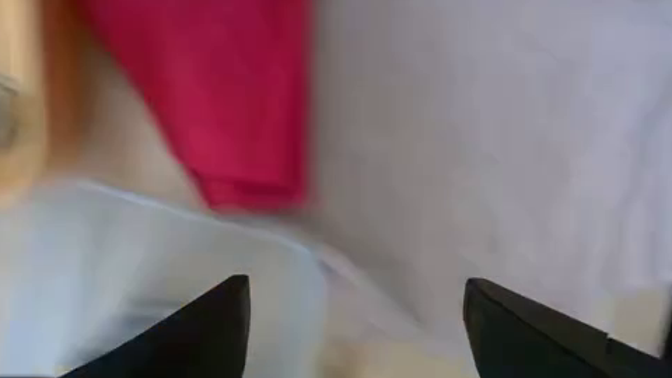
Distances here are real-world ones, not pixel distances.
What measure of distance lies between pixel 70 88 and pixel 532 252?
0.280m

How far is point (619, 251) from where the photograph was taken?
29.8cm

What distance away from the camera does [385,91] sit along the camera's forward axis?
0.263 metres

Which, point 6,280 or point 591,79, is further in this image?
point 591,79

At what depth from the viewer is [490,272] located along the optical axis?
0.282 m

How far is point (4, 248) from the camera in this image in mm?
234

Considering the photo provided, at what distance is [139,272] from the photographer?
0.246m

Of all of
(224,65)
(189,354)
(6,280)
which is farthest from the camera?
(6,280)

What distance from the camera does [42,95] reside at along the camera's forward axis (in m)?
0.186

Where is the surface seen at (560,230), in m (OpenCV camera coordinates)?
(0.139, 0.026, 0.289)

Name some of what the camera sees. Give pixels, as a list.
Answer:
- clear box (63, 284)

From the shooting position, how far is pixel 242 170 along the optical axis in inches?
7.73

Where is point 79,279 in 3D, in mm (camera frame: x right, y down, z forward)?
(-144, 50, 241)

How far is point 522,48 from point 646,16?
78 mm

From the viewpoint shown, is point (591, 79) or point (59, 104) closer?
point (59, 104)

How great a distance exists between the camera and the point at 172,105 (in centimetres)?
20.6

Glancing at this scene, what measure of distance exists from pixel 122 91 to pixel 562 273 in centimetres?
28.3
